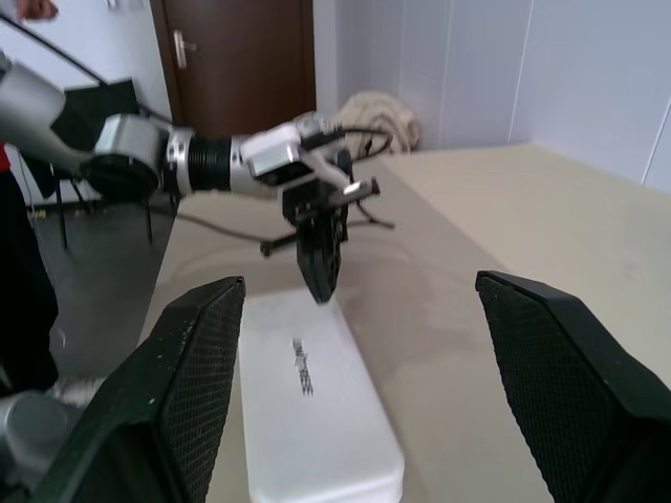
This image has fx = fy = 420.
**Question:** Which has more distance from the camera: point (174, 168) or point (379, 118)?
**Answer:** Point (379, 118) is the farther one.

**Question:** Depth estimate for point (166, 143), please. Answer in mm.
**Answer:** Point (166, 143) sits about 386 mm away.

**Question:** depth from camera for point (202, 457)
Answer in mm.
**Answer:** Estimated at 69 mm.

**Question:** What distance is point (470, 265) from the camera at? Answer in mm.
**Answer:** Looks like 474 mm.

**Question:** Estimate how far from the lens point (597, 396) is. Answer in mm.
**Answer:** The camera is 61 mm from point (597, 396).

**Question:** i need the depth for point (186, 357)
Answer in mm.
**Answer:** The depth is 65 mm.

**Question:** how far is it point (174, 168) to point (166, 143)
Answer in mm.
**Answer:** I'd say 28 mm.

